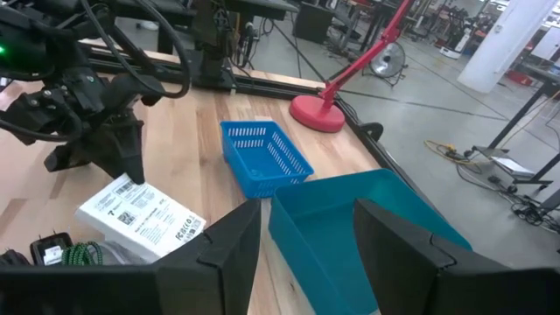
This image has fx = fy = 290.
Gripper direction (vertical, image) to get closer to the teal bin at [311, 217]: down.
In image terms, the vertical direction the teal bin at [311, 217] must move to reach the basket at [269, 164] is up.
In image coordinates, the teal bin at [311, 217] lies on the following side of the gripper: right.
